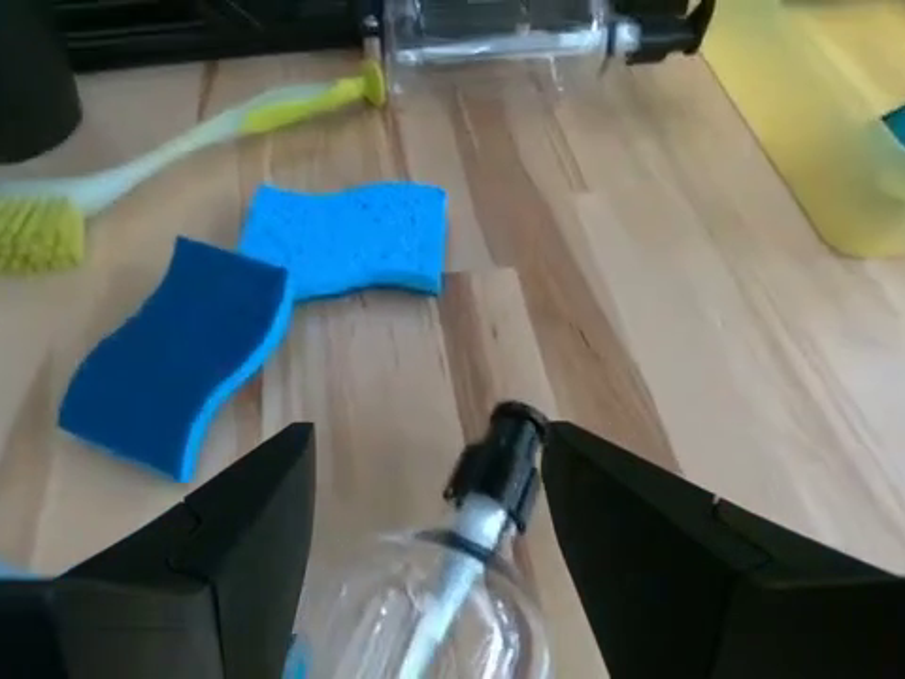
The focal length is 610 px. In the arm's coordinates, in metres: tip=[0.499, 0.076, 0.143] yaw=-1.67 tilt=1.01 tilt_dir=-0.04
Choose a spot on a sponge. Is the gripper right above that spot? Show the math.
Sponge: at (157, 376)
Spot straight below the gripper: (442, 596)
Offset right in the picture ≈ -0.121 m
Offset up in the picture ≈ 0.097 m
Picture right, in the arm's axes = (cos(yaw), sin(yaw)) = (cos(-1.67), sin(-1.67)) = (-0.099, -0.995)
Picture up, in the arm's axes = (-sin(yaw), cos(yaw)) = (0.995, -0.099)
Move = offset right × picture right + offset up × picture up = -0.121 × (-0.099, -0.995) + 0.097 × (0.995, -0.099) = (0.108, 0.111) m
New position = tip + move = (0.499, 0.076) + (0.108, 0.111) = (0.607, 0.187) m
Length of the move = √(0.108² + 0.111²) = 0.155 m
Lined up (within 0.02 m)? 0.155 ≥ 0.02, so no
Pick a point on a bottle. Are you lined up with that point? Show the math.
Bottle: at (427, 613)
Spot straight below the gripper: (442, 596)
Offset right in the picture ≈ -0.006 m
Offset up in the picture ≈ -0.005 m
Picture right, in the arm's axes = (cos(yaw), sin(yaw)) = (cos(-1.67), sin(-1.67)) = (-0.099, -0.995)
Picture up, in the arm's axes = (-sin(yaw), cos(yaw)) = (0.995, -0.099)
Move = offset right × picture right + offset up × picture up = -0.006 × (-0.099, -0.995) + (-0.005) × (0.995, -0.099) = (-0.004, 0.006) m
New position = tip + move = (0.499, 0.076) + (-0.004, 0.006) = (0.495, 0.082) m
Length of the move = √((-0.004)² + 0.006²) = 0.007 m
Lined up (within 0.02 m)? 0.007 < 0.02, so yes
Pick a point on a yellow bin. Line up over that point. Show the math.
Yellow bin: at (819, 63)
Spot straight below the gripper: (442, 596)
Offset right in the picture ≈ 0.204 m
Offset up in the picture ≈ 0.246 m
Picture right, in the arm's axes = (cos(yaw), sin(yaw)) = (cos(-1.67), sin(-1.67)) = (-0.099, -0.995)
Picture up, in the arm's axes = (-sin(yaw), cos(yaw)) = (0.995, -0.099)
Move = offset right × picture right + offset up × picture up = 0.204 × (-0.099, -0.995) + 0.246 × (0.995, -0.099) = (0.225, -0.227) m
New position = tip + move = (0.499, 0.076) + (0.225, -0.227) = (0.724, -0.151) m
Length of the move = √(0.225² + (-0.227)²) = 0.320 m
Lined up to begin with (within 0.02 m)? 0.320 ≥ 0.02, so no
